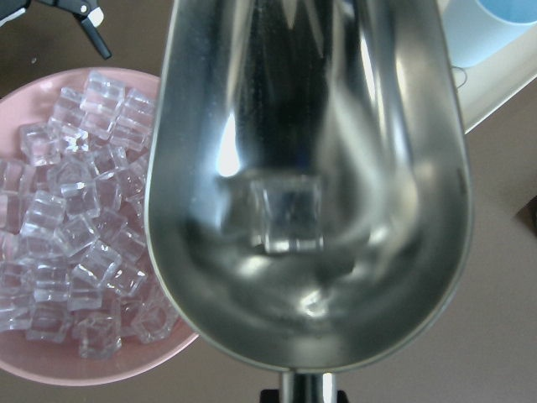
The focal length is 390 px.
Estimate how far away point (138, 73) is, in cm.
26.3
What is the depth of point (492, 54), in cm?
38.6
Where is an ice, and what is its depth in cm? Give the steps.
Location: (38, 136)
Endpoints: (37, 123), (42, 165)
Span in pixels = √((42 − 37)² + (165 − 123)²) = 42 px
Actual span ≈ 2.9 cm
Distance from the camera = focal length × actual span ÷ span in pixels = 390 × 2.9 ÷ 42 = 26.9 cm
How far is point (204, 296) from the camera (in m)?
0.126
